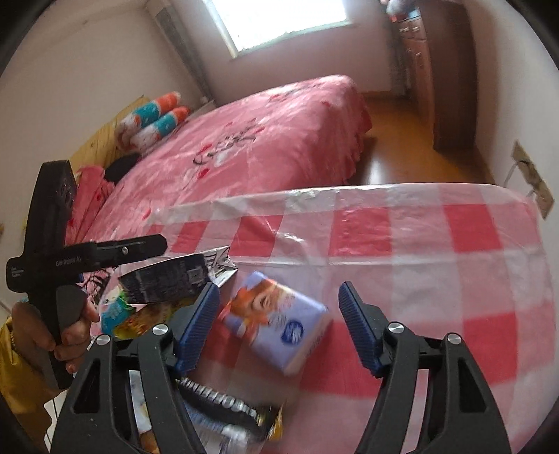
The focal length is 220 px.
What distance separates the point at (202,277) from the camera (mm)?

Approximately 163 millimetres.

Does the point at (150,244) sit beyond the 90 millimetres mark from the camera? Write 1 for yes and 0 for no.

1

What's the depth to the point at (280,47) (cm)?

Estimated at 164.0 centimetres.

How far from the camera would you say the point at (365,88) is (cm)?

About 171.2 centimetres from the camera.

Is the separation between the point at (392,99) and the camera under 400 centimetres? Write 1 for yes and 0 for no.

1

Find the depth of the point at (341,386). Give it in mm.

Approximately 111 millimetres.

